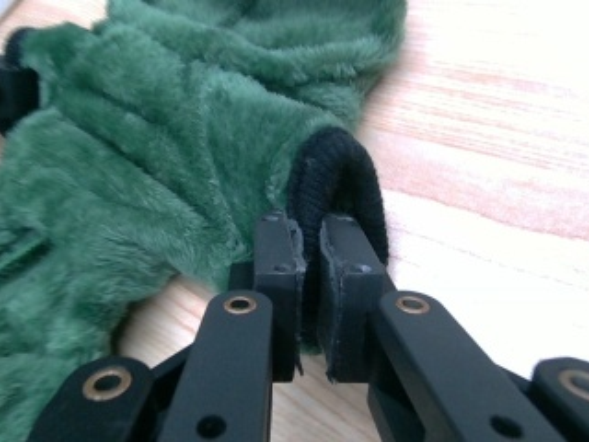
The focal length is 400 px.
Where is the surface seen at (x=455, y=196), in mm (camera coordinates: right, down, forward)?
(45, -7, 116)

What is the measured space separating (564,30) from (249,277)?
126mm

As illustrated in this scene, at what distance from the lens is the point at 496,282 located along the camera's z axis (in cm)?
10.4

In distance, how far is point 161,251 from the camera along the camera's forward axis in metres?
0.113

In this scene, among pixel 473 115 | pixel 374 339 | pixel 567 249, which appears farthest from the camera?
pixel 473 115

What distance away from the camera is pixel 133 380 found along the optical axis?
0.182 feet

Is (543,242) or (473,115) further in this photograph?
(473,115)

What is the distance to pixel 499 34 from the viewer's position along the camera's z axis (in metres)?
0.135

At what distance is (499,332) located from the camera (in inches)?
3.90

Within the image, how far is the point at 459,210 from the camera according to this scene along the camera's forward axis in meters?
0.114

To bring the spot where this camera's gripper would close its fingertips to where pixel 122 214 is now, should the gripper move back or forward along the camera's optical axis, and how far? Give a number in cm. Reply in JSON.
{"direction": "forward", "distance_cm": 2.1}

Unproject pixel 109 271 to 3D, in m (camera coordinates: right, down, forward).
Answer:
(-0.056, 0.015, 0.117)

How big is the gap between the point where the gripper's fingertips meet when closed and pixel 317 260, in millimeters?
25

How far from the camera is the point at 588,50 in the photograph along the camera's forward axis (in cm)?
12.4

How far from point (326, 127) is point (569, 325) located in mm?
72

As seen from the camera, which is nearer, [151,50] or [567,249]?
[567,249]

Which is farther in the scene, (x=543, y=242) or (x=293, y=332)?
(x=543, y=242)

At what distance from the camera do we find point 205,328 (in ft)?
0.209

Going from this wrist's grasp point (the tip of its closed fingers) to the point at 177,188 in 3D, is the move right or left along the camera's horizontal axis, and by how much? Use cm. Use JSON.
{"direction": "left", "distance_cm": 3.8}

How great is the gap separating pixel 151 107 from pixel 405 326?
0.109m

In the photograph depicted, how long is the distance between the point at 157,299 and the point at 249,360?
0.246ft

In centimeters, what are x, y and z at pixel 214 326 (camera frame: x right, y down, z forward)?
(-1.3, 1.7, 6.4)

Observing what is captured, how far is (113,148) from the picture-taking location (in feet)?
0.461

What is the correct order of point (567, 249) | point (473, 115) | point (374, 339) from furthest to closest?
1. point (473, 115)
2. point (567, 249)
3. point (374, 339)

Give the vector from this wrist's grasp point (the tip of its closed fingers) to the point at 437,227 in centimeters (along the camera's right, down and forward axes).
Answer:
(3.8, -0.5, 0.2)

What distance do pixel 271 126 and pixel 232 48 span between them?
4.2cm

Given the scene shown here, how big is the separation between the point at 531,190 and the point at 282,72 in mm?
76
